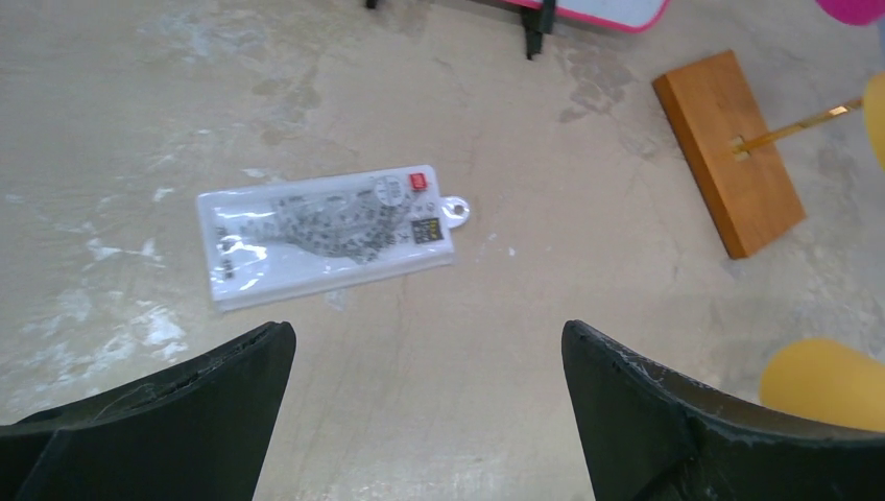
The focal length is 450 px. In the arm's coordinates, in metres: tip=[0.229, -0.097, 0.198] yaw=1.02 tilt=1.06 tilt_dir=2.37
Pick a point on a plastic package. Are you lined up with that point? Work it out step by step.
Plastic package: pixel (314, 235)
Spot straight below the gripper: (341, 336)
Error right in the image ≈ -0.023 m
Error up in the image ≈ 0.072 m
Image right, in the arm's axes = (cos(yaw), sin(yaw)) = (cos(1.02), sin(1.02)) = (0.523, 0.852)
Image up, in the arm's axes = (-sin(yaw), cos(yaw)) = (-0.852, 0.523)
Move = error right × image right + error up × image up = -0.023 × (0.523, 0.852) + 0.072 × (-0.852, 0.523) = (-0.073, 0.018) m
New position = tip + move = (0.229, -0.097) + (-0.073, 0.018) = (0.156, -0.079) m
Length of the move = √((-0.073)² + 0.018²) = 0.075 m
Lined up (within 0.02 m)? 0.075 ≥ 0.02, so no
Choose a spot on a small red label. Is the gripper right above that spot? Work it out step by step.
Small red label: pixel (419, 182)
Spot straight below the gripper: (341, 336)
Error right in the image ≈ 0.054 m
Error up in the image ≈ 0.120 m
Image right, in the arm's axes = (cos(yaw), sin(yaw)) = (cos(1.02), sin(1.02)) = (0.523, 0.852)
Image up, in the arm's axes = (-sin(yaw), cos(yaw)) = (-0.852, 0.523)
Move = error right × image right + error up × image up = 0.054 × (0.523, 0.852) + 0.120 × (-0.852, 0.523) = (-0.074, 0.109) m
New position = tip + move = (0.229, -0.097) + (-0.074, 0.109) = (0.155, 0.012) m
Length of the move = √((-0.074)² + 0.109²) = 0.132 m
Lined up (within 0.02 m)? 0.132 ≥ 0.02, so no
